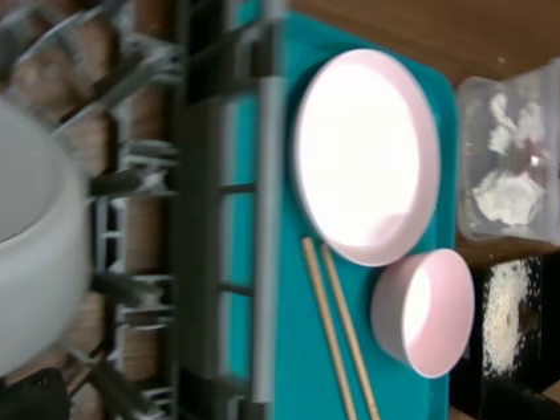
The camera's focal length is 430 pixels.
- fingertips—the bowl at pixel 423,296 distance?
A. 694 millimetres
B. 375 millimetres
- B.
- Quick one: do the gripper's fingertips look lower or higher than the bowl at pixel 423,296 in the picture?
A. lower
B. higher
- A.
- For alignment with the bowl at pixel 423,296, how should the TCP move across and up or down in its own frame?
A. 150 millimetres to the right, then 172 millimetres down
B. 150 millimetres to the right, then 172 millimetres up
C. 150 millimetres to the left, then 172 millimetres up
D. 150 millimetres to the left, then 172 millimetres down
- A.
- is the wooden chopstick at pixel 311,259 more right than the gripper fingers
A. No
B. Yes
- B.
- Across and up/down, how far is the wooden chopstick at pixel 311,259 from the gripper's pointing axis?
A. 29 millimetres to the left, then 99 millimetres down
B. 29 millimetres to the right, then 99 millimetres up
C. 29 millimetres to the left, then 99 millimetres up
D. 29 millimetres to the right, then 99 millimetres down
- D.
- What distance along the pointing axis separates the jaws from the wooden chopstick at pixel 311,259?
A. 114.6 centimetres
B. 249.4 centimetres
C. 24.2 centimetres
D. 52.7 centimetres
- C.
